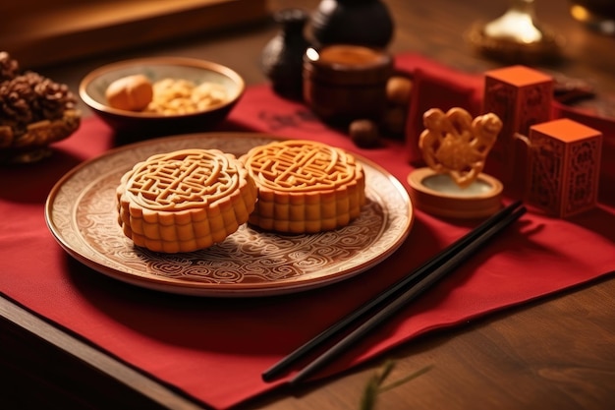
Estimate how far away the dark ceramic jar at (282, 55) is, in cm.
103.6
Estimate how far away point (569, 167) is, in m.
0.85
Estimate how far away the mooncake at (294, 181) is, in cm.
81.1
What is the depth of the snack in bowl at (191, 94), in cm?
96.1
